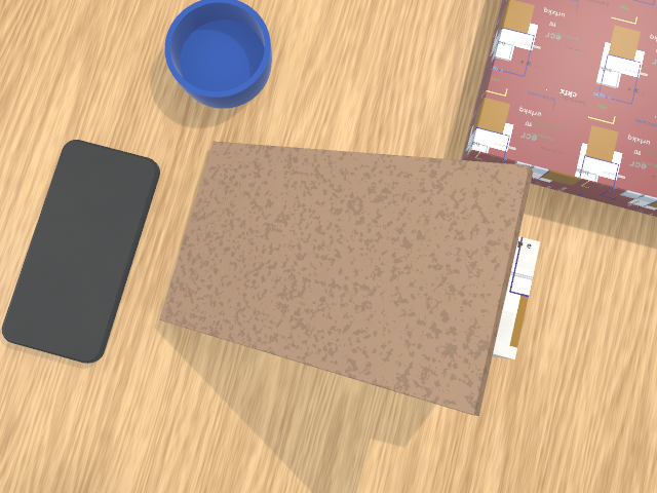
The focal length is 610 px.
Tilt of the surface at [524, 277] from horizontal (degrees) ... 0
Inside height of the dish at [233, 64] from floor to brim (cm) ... 2.2
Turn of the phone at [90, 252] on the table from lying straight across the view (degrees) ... 75
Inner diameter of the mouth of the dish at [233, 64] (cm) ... 6.7
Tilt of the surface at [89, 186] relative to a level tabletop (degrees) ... 0
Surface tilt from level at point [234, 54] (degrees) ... 0
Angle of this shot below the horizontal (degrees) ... 82
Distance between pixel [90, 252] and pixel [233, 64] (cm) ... 17.3
